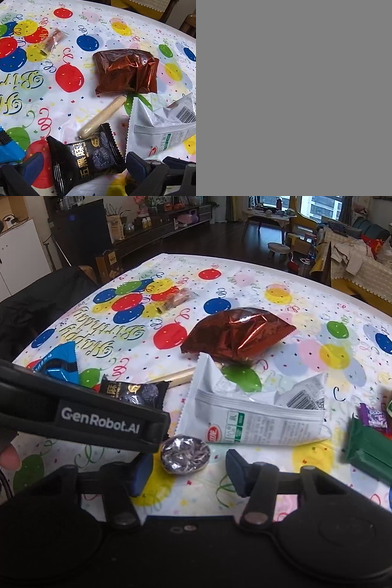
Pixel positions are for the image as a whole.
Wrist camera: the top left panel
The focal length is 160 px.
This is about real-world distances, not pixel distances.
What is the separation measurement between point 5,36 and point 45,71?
11.4 cm

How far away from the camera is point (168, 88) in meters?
0.267

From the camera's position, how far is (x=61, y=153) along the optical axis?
136 mm

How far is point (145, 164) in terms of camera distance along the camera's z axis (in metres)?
0.104

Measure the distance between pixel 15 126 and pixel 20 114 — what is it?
15 millimetres

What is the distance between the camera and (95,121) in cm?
18.6

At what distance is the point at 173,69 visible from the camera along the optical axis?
11.99 inches

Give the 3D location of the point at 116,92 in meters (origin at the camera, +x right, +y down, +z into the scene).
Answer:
(0.025, -0.008, 0.226)

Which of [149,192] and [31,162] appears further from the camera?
[31,162]

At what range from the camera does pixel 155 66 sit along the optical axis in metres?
0.223

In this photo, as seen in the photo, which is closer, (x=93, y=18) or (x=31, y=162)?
(x=31, y=162)

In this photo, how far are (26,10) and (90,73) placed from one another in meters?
0.218

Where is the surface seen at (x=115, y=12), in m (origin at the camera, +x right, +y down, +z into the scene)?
(0.046, -0.217, 0.379)

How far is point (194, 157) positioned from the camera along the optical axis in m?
0.203

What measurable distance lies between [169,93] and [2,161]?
0.254 metres

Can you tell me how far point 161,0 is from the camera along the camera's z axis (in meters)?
1.536

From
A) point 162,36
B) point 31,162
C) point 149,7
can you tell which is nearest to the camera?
point 31,162

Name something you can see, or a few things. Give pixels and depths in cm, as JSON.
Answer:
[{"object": "tan sausage stick", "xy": [102, 118], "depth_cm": 19.1}, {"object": "black snack packet", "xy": [87, 160], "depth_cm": 13.6}, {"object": "balloon-print tablecloth", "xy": [65, 23], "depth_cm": 29.2}]
